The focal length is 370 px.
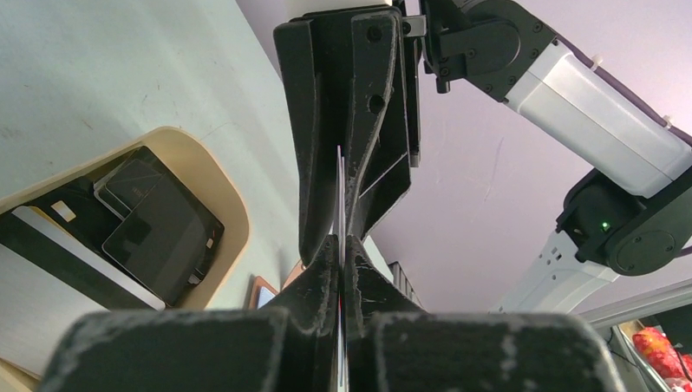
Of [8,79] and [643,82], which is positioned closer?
[8,79]

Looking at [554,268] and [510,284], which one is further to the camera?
[510,284]

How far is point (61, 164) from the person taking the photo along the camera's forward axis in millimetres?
219

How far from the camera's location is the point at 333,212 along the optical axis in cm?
19.1

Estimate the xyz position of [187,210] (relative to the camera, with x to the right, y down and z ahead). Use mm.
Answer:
(-113, 10, 266)

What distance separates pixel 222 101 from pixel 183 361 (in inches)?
17.28

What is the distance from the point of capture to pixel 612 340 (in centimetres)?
95.9

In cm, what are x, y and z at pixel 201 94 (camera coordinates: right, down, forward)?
(-15.4, -10.7, 39.6)

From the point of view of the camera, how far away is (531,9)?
611mm

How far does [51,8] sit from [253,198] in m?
0.221

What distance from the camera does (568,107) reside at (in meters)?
0.285

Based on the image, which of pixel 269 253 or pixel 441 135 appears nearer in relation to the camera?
pixel 269 253

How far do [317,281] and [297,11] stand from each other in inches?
6.23

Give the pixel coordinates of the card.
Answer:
(340,192)

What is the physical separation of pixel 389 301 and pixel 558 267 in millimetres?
398

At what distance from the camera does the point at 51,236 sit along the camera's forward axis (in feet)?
0.573

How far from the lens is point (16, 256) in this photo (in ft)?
0.530

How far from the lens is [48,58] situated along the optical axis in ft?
0.795
